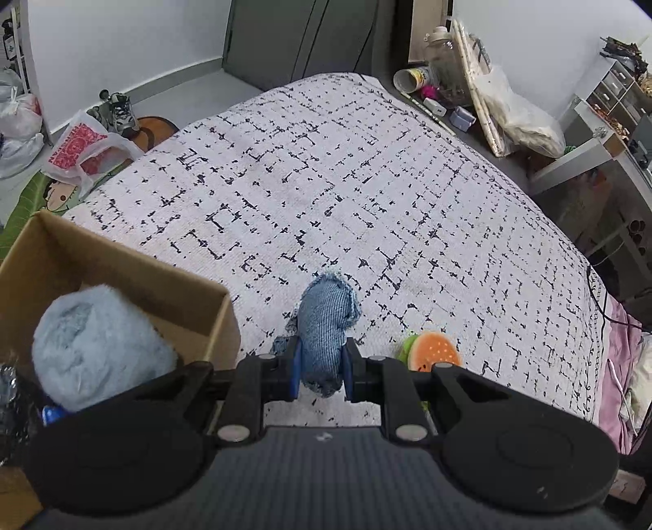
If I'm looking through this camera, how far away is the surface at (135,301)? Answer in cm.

That's 17.3 cm.

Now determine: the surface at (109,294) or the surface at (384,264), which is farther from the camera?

Farther: the surface at (384,264)

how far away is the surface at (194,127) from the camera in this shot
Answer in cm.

That's 31.0 cm.

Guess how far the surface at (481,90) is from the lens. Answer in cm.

I'd say 51.1 cm.

